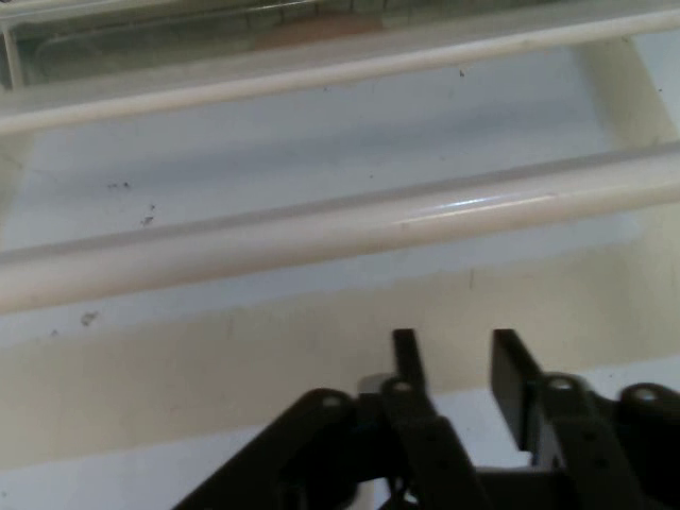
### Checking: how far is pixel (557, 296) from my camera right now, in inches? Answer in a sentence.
The camera sees pixel (557, 296) at a depth of 11.9 in.

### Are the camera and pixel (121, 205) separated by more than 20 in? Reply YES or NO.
NO

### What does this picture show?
A black two-fingered gripper is in front of a pale surface with cream-coloured bands and glossy bars running across it, with a clear panel at the top.

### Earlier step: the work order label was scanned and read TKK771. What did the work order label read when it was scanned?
The work order label read TKK771.

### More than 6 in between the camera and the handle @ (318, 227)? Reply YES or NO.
YES

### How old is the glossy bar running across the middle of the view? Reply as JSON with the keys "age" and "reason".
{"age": null, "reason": "The bar's age can't be told from the photo."}

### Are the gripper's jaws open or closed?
The gripper's jaws are open.

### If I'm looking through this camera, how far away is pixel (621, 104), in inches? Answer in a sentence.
From the lens, pixel (621, 104) is about 14.4 in away.

